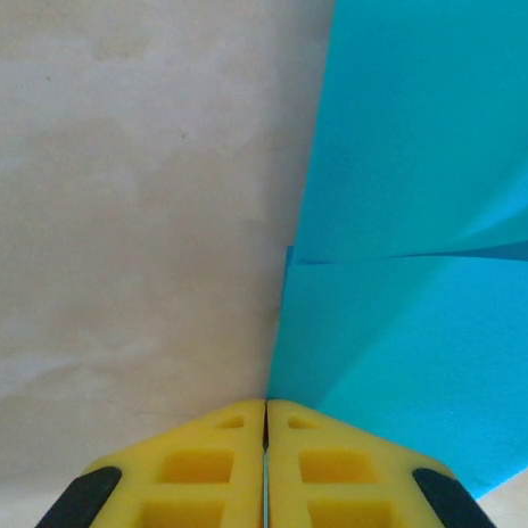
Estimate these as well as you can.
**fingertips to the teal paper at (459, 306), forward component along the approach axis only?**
Around 1.1 centimeters

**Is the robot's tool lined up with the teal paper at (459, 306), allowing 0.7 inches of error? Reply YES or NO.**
NO

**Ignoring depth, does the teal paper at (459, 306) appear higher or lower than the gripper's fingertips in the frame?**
Higher

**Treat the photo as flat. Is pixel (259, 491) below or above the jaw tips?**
Below

